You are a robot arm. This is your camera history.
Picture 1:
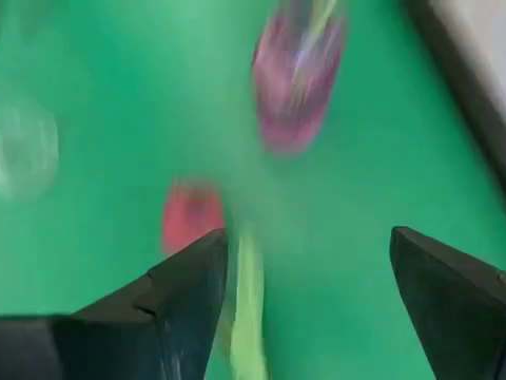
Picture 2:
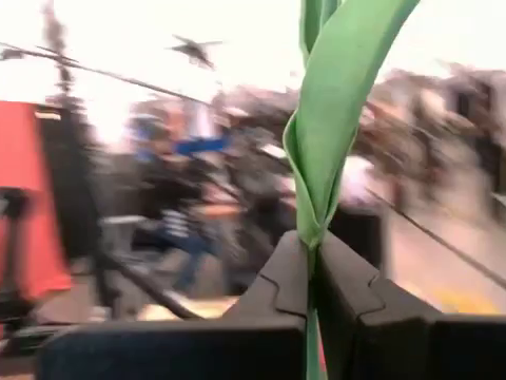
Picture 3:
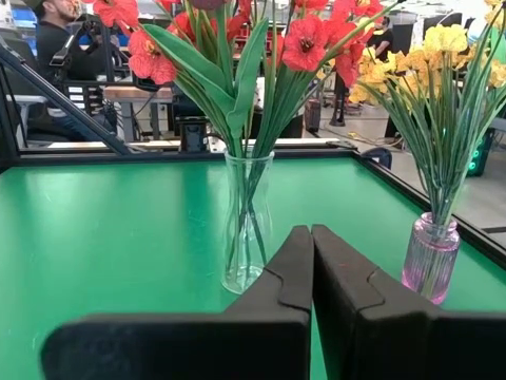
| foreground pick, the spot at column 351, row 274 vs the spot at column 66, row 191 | the spot at column 351, row 274 |
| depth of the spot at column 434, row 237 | 32.4 cm |
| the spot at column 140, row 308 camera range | 33.2 cm |
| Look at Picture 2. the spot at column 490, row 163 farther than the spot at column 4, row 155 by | 79.4 cm |
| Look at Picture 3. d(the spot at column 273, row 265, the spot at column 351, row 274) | 1.7 cm |
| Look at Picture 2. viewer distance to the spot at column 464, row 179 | 382.4 cm |
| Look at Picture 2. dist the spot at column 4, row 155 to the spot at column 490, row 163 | 476.4 cm |
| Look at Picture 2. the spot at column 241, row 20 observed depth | 358.8 cm |
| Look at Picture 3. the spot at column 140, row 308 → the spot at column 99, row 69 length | 212.6 cm |
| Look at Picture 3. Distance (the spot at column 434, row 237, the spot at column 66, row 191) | 55.8 cm |
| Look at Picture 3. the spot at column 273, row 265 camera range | 7.6 cm |
